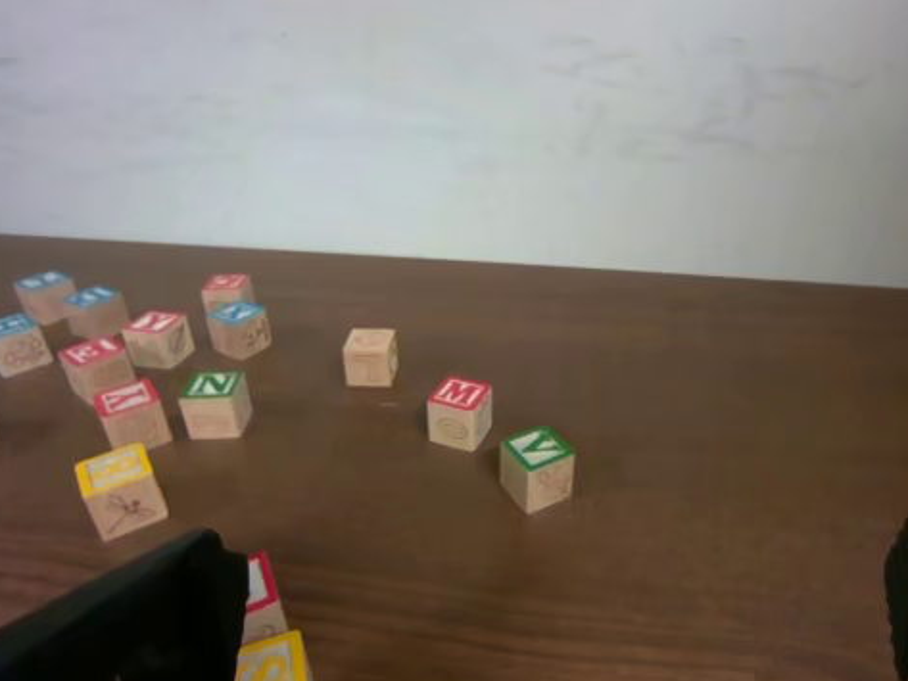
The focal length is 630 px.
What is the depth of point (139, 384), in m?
0.373
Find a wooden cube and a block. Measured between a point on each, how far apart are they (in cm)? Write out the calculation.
Wooden cube: at (123, 497), depth: about 30.6 cm
Block: at (459, 401), depth: about 37.3 cm
Offset in the image plane: about 16.4 cm
Depth offset = 37.3 - 30.6 = 6.7 cm
Total distance = sqrt(offset in the image plane^2 + depth offset^2) = sqrt(16.4^2 + 6.7^2) = 17.7 cm
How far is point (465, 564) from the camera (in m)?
0.305
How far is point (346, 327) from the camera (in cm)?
50.8
